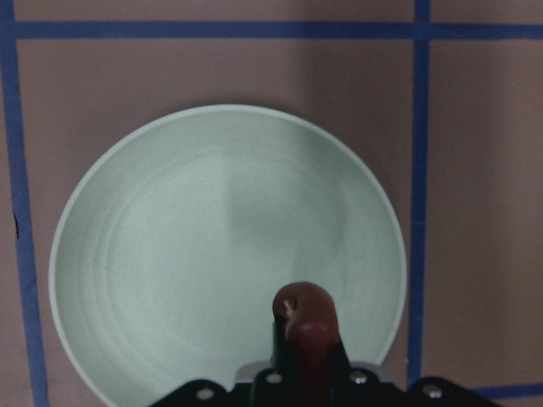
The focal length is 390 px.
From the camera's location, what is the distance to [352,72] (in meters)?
0.24

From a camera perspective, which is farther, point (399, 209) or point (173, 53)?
point (399, 209)

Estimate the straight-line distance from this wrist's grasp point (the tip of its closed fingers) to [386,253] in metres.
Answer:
0.09

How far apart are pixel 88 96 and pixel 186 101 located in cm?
5.6

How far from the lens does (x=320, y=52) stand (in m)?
0.23

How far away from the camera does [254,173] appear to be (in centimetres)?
23.5

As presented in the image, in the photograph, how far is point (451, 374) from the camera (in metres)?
0.26

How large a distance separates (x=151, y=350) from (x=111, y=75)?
16.6 centimetres

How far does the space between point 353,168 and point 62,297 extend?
176 mm

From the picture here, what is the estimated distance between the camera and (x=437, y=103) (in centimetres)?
24.3

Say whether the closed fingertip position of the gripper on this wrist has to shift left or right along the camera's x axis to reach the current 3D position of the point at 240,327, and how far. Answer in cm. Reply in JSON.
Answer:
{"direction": "left", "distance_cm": 3.4}

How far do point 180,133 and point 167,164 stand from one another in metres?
0.02

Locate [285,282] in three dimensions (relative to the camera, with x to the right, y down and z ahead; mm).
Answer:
(6, 50, 245)

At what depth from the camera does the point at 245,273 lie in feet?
0.80

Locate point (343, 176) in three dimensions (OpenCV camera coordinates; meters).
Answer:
(0.039, -0.015, 0.228)

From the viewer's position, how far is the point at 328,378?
126 millimetres

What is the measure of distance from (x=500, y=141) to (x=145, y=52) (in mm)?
224

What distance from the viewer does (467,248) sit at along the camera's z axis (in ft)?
0.84

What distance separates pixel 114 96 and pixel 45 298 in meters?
0.13

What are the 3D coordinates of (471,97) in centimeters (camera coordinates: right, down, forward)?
(12.2, -6.5, 24.4)

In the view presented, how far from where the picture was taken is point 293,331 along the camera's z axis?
13.3 cm

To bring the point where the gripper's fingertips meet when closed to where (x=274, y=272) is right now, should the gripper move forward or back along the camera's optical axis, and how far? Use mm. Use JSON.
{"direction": "forward", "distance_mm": 84}

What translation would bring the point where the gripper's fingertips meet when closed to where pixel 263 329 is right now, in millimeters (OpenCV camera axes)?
(-19, 22, 87)
